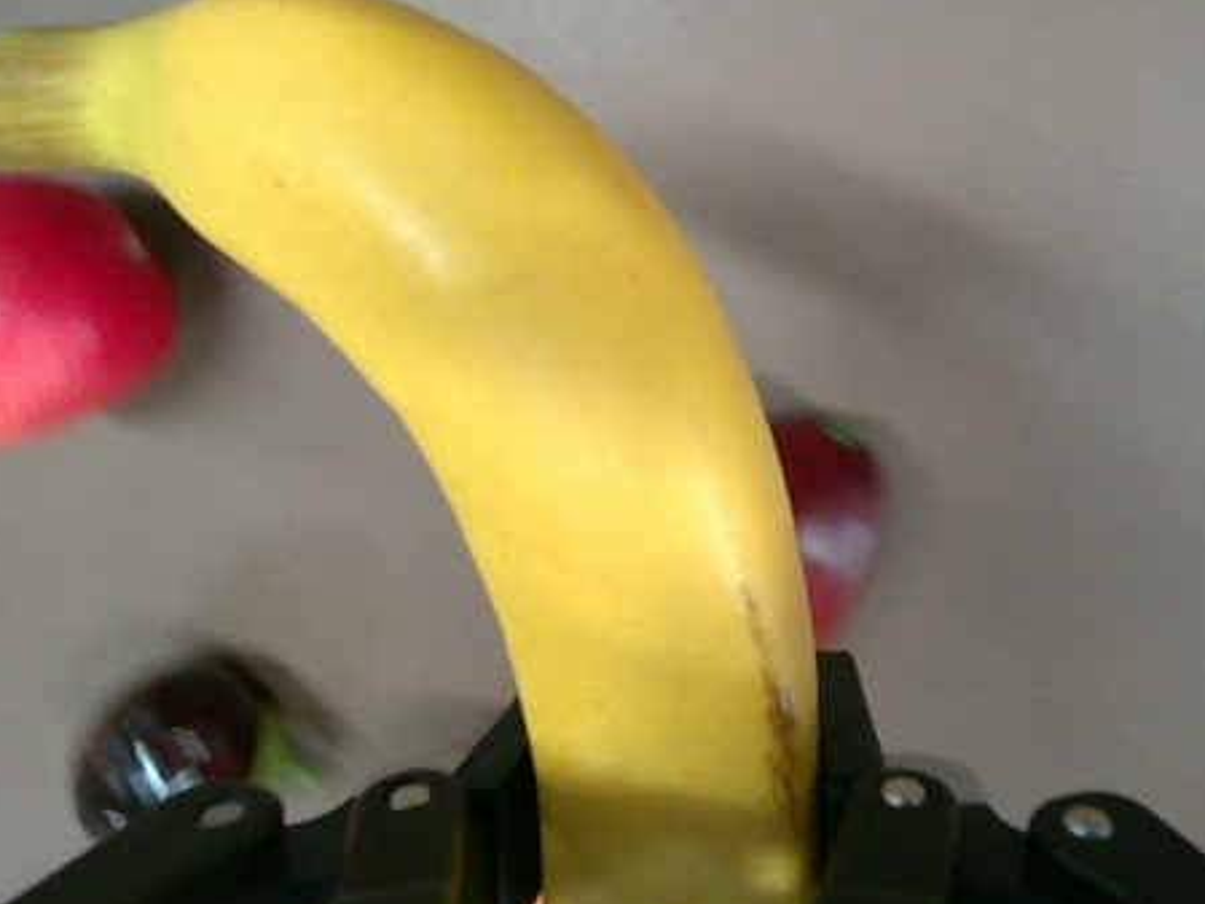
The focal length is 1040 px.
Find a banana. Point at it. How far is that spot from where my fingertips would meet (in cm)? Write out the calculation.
Where the fingertips would meet: at (694, 742), depth ≈ 16.4 cm
Banana: at (360, 151), depth ≈ 10.3 cm
Forward = object depth - fingertip depth = 10.3 - 16.4 = -6.1 cm
Right of the fingertips ≈ -2.9 cm
Down from the fingertips ≈ -8.2 cm
Straight-line distance = √(forward² + right² + down²) = √((-6.1)² + (-2.9)² + (-8.2)²) = 10.6 cm
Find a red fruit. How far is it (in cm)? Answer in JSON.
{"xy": [33, 304], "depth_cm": 28.1}
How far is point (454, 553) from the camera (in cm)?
35.8
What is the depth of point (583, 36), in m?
0.317
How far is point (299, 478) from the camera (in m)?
0.354
